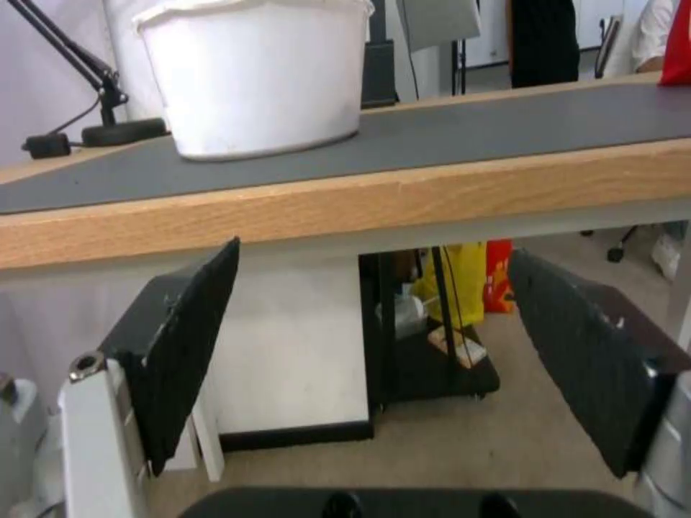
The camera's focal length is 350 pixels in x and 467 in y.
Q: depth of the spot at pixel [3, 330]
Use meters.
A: Around 0.96 m.
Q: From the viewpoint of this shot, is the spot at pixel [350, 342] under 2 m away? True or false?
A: True.
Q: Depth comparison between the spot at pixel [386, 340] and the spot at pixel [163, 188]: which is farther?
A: The spot at pixel [386, 340] sits farther back.
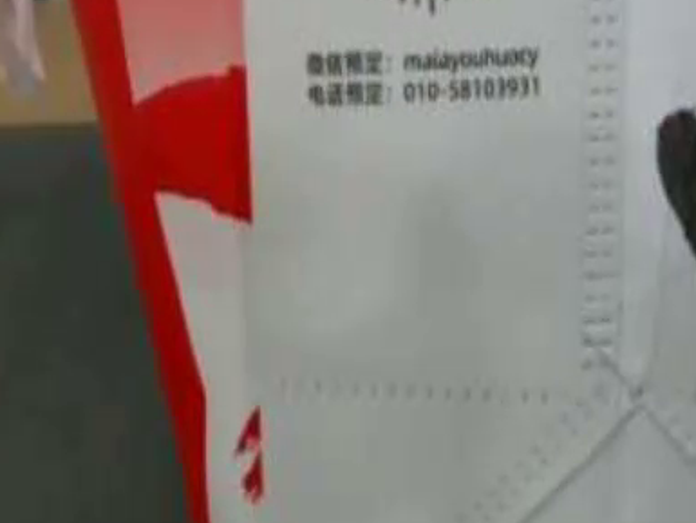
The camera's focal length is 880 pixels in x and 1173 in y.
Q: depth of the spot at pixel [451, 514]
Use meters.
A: Around 0.25 m.
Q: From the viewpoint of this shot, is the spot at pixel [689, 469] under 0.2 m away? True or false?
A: False.
